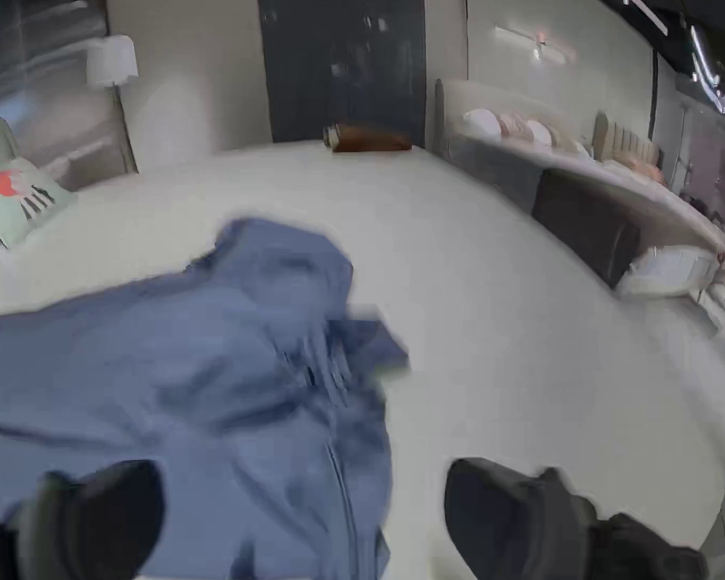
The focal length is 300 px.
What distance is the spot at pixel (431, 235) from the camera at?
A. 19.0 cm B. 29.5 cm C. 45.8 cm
C
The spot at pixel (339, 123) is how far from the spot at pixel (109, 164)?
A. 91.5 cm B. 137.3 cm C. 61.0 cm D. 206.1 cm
D
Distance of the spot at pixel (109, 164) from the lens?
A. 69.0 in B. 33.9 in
A
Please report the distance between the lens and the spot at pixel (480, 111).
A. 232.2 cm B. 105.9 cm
A
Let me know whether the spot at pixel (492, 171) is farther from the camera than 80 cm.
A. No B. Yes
B
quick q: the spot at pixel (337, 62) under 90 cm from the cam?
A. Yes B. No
B
